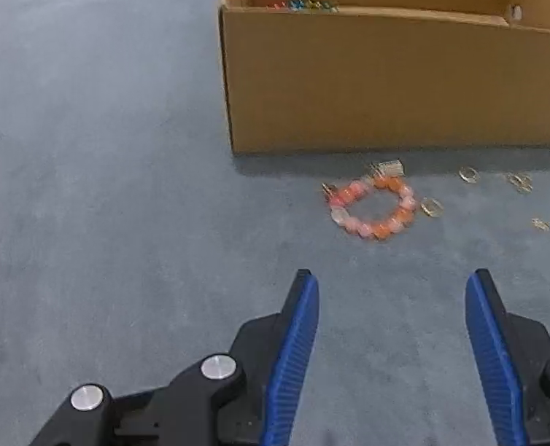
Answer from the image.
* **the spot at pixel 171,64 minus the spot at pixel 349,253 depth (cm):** 11.1
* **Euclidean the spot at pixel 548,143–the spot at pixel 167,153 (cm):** 29.5
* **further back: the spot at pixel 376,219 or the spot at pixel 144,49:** spot at pixel 144,49
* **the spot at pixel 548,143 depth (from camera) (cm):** 30.8
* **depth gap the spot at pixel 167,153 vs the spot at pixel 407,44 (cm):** 8.1
